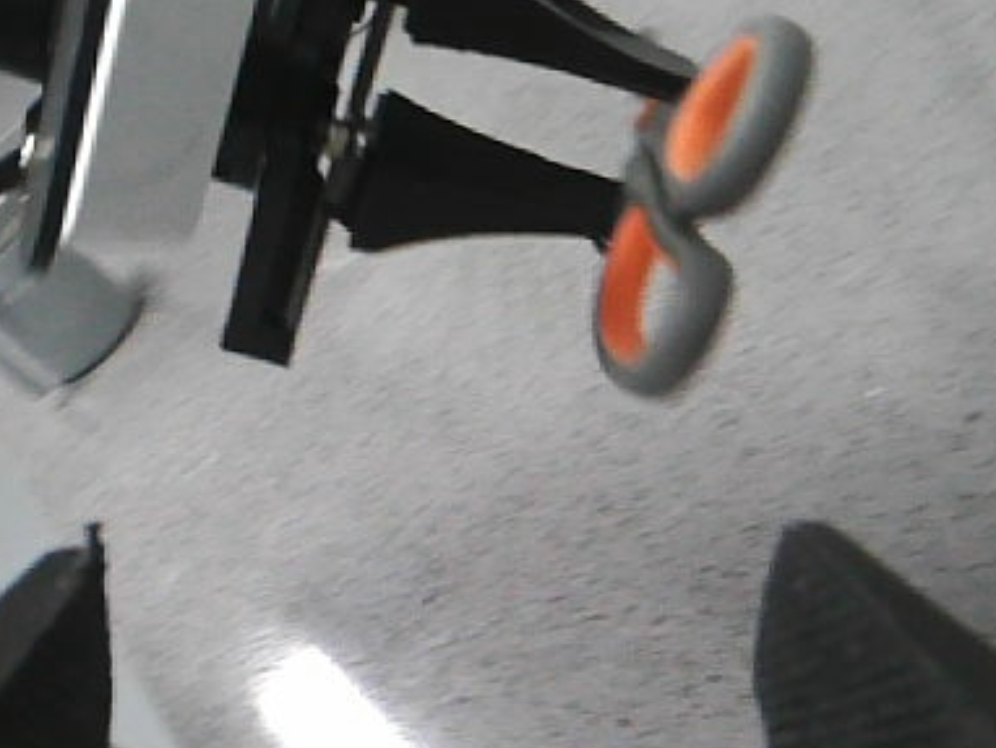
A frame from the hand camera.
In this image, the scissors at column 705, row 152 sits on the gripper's right.
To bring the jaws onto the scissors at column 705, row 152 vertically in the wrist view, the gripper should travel 0.7 inches up.
